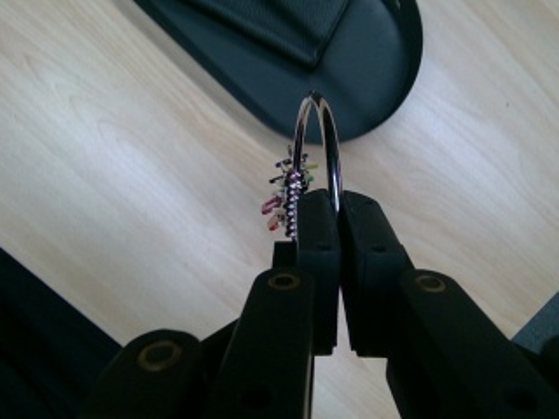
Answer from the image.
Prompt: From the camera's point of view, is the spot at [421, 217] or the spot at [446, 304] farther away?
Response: spot at [421, 217]

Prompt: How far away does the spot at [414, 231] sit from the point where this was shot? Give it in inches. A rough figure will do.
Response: 13

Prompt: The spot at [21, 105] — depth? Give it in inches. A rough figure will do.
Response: 13

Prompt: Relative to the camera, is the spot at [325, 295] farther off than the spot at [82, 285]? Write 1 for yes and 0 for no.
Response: 0

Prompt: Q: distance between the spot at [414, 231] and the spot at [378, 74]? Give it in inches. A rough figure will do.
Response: 5

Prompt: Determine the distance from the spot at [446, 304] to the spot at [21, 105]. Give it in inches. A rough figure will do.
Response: 15

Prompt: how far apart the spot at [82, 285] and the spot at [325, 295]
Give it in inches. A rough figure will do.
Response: 13

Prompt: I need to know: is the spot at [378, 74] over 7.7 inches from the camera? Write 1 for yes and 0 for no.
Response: 1

